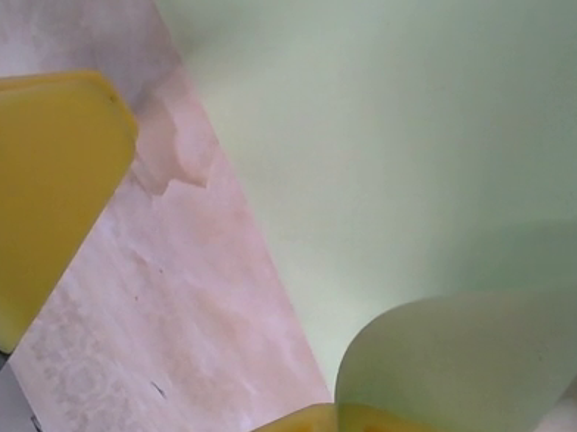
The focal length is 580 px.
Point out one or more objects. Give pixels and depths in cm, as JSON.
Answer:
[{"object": "sheet", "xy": [454, 77], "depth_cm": 8.0}]

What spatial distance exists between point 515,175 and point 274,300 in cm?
7.7

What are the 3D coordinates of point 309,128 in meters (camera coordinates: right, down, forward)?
(0.004, -0.016, 0.108)

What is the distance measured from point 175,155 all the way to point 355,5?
0.076 m

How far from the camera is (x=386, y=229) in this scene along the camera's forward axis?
0.103 metres

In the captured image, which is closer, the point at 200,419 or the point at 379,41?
the point at 379,41

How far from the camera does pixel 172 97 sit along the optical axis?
140mm

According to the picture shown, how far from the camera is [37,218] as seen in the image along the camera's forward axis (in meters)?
0.085

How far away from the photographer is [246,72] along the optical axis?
0.378ft

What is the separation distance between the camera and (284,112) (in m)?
0.111

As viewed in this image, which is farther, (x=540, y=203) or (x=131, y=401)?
(x=131, y=401)

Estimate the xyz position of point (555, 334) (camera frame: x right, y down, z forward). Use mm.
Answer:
(40, 18, 83)

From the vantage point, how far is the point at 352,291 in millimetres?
117

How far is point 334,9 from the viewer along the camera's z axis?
0.299 feet

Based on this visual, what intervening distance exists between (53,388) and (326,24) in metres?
0.434

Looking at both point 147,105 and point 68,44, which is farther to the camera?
point 68,44

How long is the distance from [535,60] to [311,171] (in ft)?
0.167

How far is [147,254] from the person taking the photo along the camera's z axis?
0.633ft
